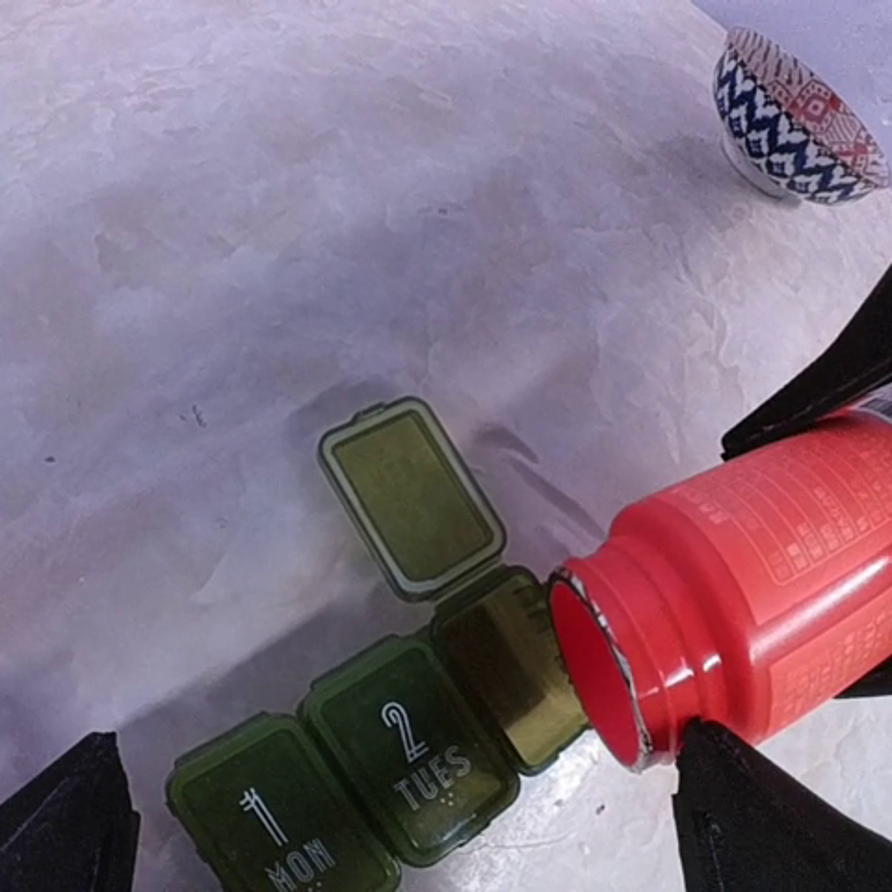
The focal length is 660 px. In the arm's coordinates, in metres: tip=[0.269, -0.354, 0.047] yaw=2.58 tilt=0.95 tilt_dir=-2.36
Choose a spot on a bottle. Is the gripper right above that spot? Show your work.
Bottle: at (757, 584)
Going straight down, the gripper lands at: (374, 769)
Gap right in the picture ≈ 0.047 m
Gap up in the picture ≈ 0.023 m
Picture right, in the arm's axes = (cos(yaw), sin(yaw)) = (cos(2.58), sin(2.58)) = (-0.846, 0.533)
Picture up, in the arm's axes = (-sin(yaw), cos(yaw)) = (-0.533, -0.846)
Move = gap right × picture right + gap up × picture up = 0.047 × (-0.846, 0.533) + 0.023 × (-0.533, -0.846) = (-0.052, 0.006) m
Target = tip + move = (0.269, -0.354) + (-0.052, 0.006) = (0.217, -0.348) m
Length of the move = √((-0.052)² + 0.006²) = 0.052 m
Lined up (within 0.02 m)? 0.052 ≥ 0.02, so no
